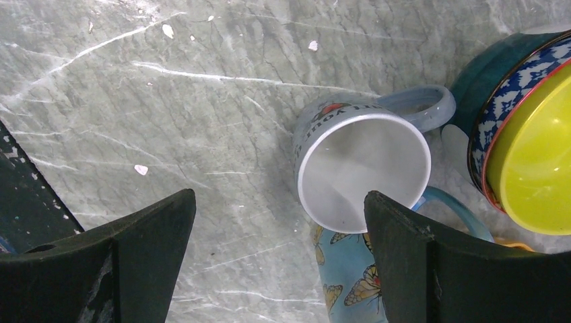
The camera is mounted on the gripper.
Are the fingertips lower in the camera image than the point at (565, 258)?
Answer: no
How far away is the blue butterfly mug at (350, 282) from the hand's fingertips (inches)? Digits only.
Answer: 3.4
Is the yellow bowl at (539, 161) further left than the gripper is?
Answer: no
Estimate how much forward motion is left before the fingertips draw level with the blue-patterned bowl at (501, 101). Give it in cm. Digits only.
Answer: 4.1
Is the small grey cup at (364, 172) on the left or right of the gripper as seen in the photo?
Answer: right
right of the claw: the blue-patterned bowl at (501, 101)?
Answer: yes
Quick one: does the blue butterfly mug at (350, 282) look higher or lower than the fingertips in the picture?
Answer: lower
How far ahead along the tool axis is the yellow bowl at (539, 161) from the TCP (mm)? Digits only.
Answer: 45
